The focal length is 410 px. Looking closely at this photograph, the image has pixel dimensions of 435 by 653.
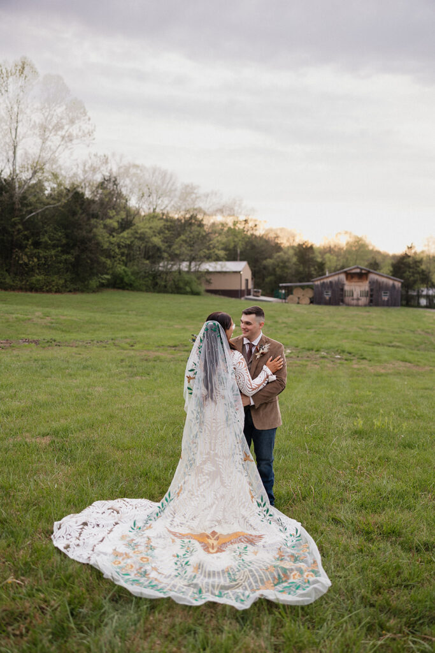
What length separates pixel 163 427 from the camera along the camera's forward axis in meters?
7.13

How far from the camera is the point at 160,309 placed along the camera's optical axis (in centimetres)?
3038

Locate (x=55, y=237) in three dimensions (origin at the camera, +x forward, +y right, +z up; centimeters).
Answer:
(3644, -1422, 781)

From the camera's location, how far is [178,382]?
11.0 m

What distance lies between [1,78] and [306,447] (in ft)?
126

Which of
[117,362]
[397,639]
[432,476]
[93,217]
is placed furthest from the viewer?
[93,217]

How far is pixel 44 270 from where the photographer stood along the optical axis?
117ft

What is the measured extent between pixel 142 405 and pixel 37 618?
5.52 metres

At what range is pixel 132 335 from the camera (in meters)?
19.0

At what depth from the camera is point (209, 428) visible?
4.10 meters

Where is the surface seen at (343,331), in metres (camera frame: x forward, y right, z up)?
(23.98, 7.30, -0.31)

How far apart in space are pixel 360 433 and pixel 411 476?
1.95 metres

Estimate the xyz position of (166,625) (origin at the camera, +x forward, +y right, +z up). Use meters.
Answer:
(2.89, -0.36, -2.08)

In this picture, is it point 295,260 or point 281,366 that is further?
point 295,260

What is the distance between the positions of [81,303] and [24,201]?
11.2 m

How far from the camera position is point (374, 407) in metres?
9.13

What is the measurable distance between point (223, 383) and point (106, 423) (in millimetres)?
3886

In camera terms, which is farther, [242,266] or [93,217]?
[242,266]

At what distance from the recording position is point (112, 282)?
45.1m

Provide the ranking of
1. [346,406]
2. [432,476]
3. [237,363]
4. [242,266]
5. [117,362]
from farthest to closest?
[242,266] > [117,362] > [346,406] > [432,476] > [237,363]

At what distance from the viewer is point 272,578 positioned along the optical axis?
10.9ft

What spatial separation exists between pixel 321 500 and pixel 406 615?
168 cm

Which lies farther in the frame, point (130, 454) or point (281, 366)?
point (130, 454)
